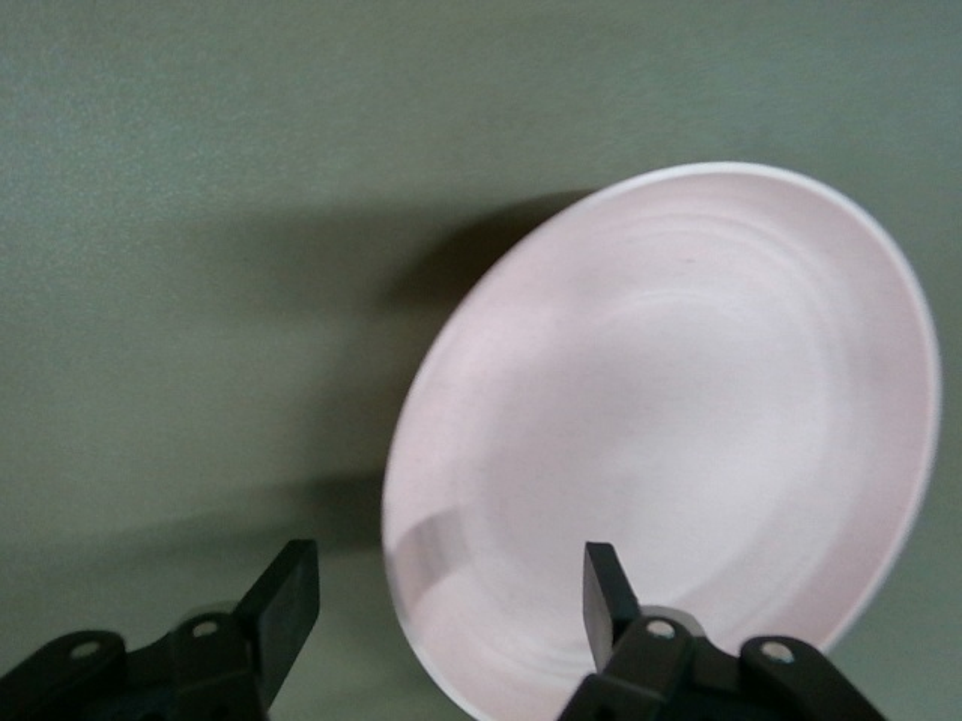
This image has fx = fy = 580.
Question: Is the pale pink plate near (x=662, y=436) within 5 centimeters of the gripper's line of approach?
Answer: No.

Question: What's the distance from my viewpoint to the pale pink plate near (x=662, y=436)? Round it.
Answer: 21 centimeters.

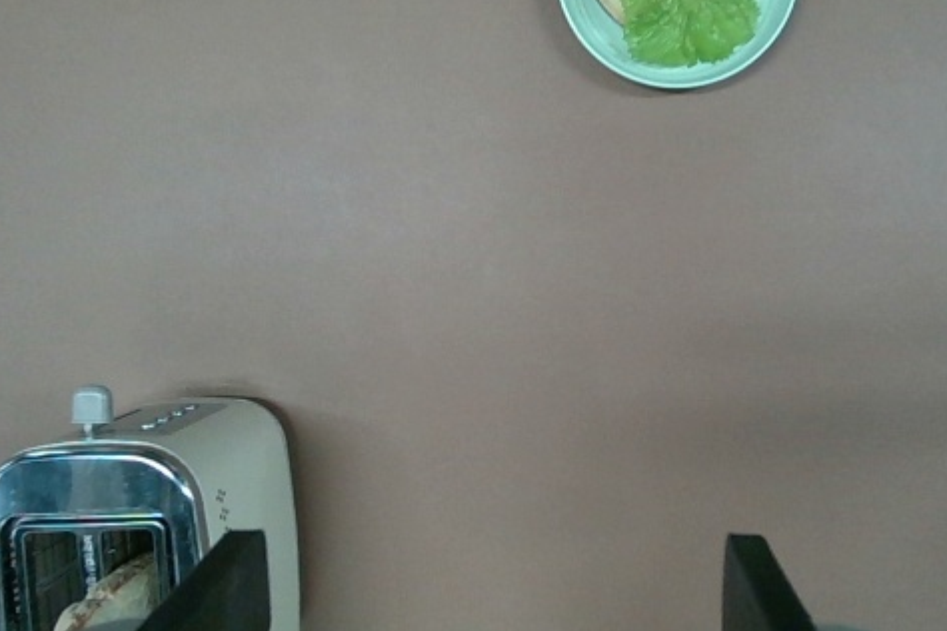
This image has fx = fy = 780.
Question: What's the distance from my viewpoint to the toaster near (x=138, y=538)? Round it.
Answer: 52 centimeters.

